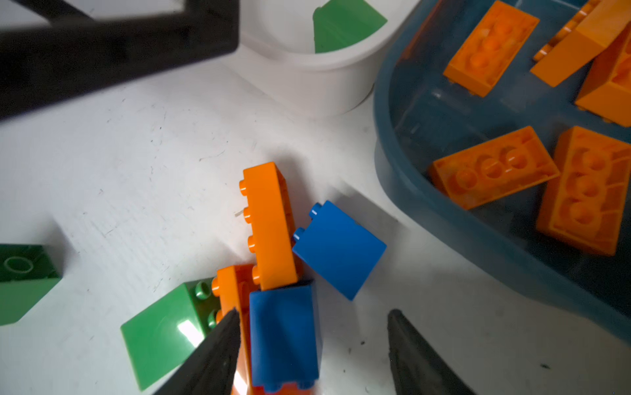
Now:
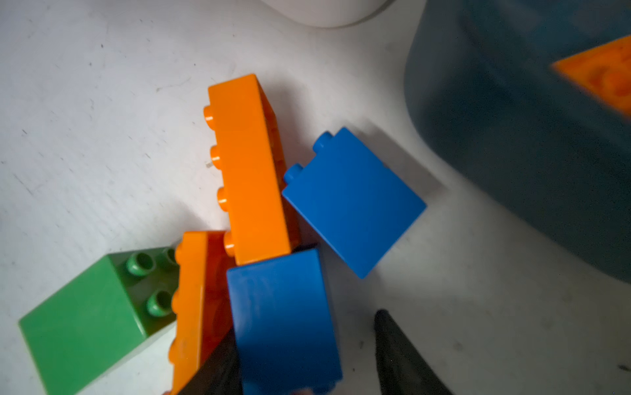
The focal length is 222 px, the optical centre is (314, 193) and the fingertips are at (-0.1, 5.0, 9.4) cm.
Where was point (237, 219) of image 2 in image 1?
[261, 260]
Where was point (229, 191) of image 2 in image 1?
[257, 240]
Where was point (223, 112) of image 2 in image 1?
[253, 186]
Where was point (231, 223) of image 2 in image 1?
[257, 262]
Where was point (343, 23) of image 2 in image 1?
[333, 114]
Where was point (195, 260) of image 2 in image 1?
[229, 288]
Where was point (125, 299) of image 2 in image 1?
[194, 315]
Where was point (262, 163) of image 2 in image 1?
[278, 221]
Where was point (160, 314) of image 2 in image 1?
[214, 326]
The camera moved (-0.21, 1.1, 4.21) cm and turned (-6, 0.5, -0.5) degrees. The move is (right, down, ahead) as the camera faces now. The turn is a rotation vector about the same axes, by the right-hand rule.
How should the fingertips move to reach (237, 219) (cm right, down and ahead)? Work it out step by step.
In image 1: (261, 260)
Lens distortion: small
With the camera's turn undone = (261, 260) rotated by (6, -0.5, 0.5) degrees = (260, 235)
Shift in x = 260 - 237 = 23 px
Pixels from centre = 260 - 314 = -54 px
Depth = (focal length × move right - pixels from centre × move ahead) / shift = (222 × (-0.21) - (-54) × 4.21) / 23 = (-46.62 - (-227.34)) / 23 = 180.72 / 23 = 7.9 cm
Right of the camera = (x - centre x) × depth / focal length = (237 - 314) × 7.9 / 222 = -2.7 cm
Down from the camera = (y - centre y) × depth / focal length = (219 - 193) × 7.9 / 222 = 0.9 cm
Offset = (right, down, depth) - fingertips = (-2.7, 0.9, 7.9) - (-0.1, 5.0, 9.4) = (-2.6, -4.1, -1.5) cm
Between the fingers? no
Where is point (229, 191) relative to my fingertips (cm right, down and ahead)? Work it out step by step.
In image 1: (257, 240)
Lens distortion: small
With the camera's turn undone = (257, 240) rotated by (6, -0.5, 0.5) degrees = (256, 216)
Shift in x = 256 - 229 = 27 px
Pixels from centre = 256 - 314 = -58 px
Depth = (focal length × move right - pixels from centre × move ahead) / shift = (222 × (-0.21) - (-58) × 4.21) / 27 = (-46.62 - (-244.18)) / 27 = 197.56 / 27 = 7.3 cm
Right of the camera = (x - centre x) × depth / focal length = (229 - 314) × 7.3 / 222 = -2.8 cm
Down from the camera = (y - centre y) × depth / focal length = (191 - 193) × 7.3 / 222 = -0.1 cm
Offset = (right, down, depth) - fingertips = (-2.8, -0.1, 7.3) - (-0.1, 5.0, 9.4) = (-2.7, -5.1, -2.1) cm
Between the fingers? no
